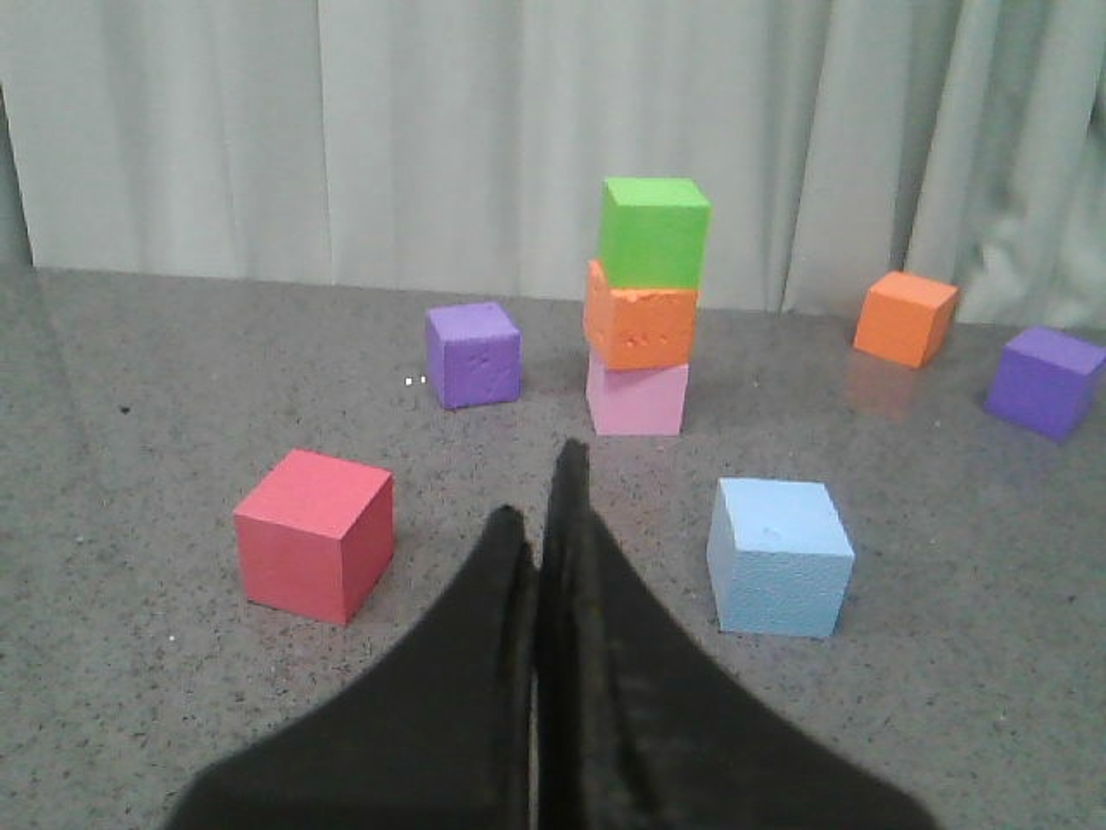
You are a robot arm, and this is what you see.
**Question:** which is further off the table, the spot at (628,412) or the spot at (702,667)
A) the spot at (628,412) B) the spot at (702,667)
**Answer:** B)

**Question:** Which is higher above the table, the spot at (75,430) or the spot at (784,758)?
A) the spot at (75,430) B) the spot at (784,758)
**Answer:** B)

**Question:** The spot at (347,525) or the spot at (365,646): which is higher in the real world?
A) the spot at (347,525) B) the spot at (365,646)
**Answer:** A)

